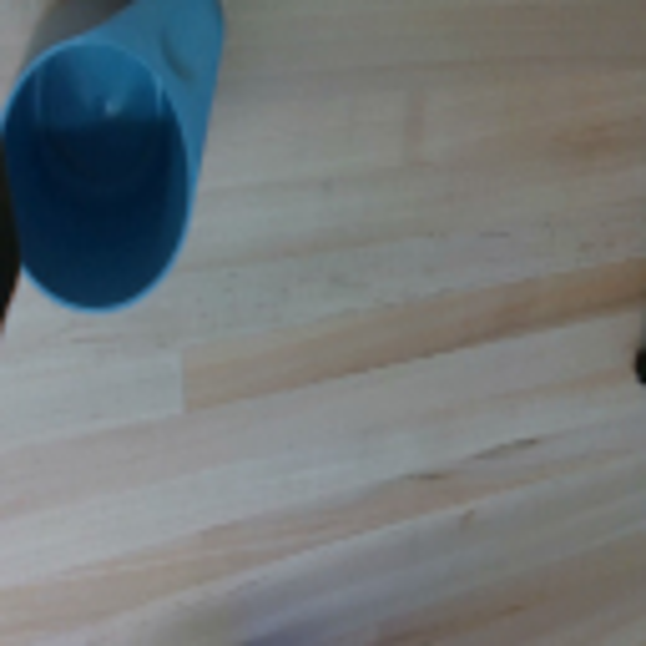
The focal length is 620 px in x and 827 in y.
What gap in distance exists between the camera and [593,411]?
1.637ft

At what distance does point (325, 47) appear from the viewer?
35.2 centimetres

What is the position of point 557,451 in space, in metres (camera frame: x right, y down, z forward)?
(0.187, 0.078, 0.503)

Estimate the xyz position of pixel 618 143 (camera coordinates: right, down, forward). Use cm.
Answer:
(20.0, -9.0, 42.8)

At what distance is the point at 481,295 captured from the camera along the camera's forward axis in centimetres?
43.4

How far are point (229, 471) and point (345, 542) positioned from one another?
0.106 meters

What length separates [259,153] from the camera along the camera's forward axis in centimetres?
36.3

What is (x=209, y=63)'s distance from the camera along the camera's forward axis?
29.2cm

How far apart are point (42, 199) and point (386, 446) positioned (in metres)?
0.261

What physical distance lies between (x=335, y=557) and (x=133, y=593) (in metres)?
0.147

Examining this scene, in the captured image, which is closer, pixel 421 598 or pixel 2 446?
pixel 2 446

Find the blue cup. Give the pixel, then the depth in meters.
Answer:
(108,153), 0.336 meters

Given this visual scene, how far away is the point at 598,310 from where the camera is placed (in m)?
0.467

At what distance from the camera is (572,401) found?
49.0 centimetres

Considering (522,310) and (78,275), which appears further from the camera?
(522,310)

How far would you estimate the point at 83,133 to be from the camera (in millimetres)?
330

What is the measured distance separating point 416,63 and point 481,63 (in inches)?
1.69

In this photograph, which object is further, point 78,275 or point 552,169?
point 552,169
